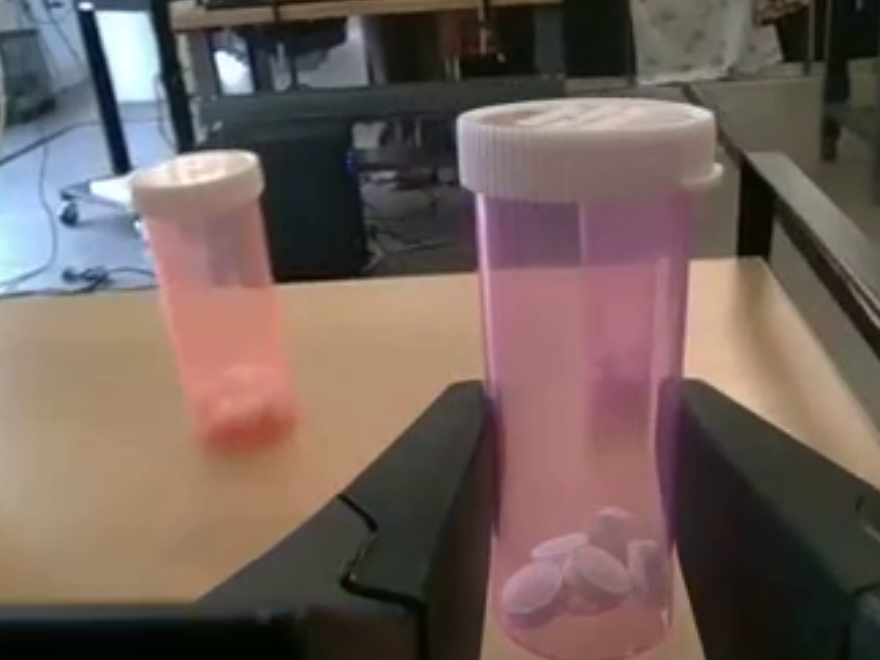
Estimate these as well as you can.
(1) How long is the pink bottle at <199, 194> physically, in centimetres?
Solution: 6.6
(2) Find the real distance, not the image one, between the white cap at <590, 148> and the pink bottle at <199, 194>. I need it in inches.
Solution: 4.2
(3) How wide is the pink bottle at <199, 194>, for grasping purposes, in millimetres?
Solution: 23
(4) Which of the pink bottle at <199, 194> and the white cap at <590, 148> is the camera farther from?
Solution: pink bottle
